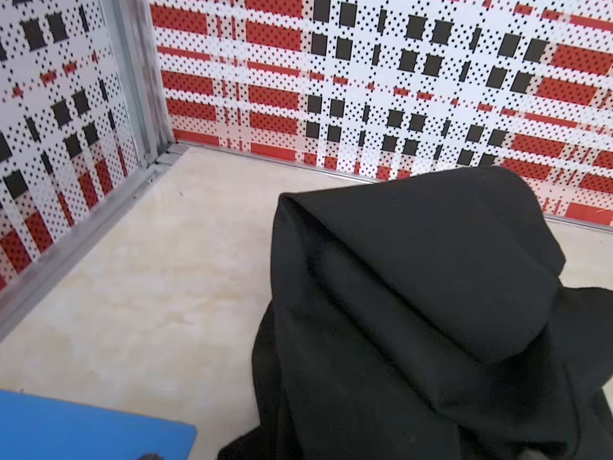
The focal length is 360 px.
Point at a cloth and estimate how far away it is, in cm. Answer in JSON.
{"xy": [434, 360], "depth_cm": 21.7}
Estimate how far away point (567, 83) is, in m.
0.436
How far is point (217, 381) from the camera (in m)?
0.265
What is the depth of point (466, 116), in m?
0.477
